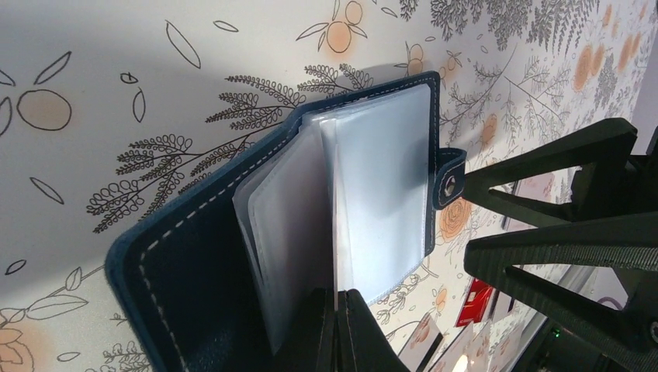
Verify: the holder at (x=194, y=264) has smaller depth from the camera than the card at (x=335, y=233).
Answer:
yes
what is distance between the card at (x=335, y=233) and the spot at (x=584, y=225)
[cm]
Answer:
About 8.9 centimetres, straight-line.
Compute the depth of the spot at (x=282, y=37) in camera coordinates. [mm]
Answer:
Depth: 106 millimetres.
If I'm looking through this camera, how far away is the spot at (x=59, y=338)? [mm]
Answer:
Somewhere near 88 millimetres.
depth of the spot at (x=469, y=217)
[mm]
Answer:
Around 233 millimetres.
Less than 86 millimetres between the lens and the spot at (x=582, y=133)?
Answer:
no
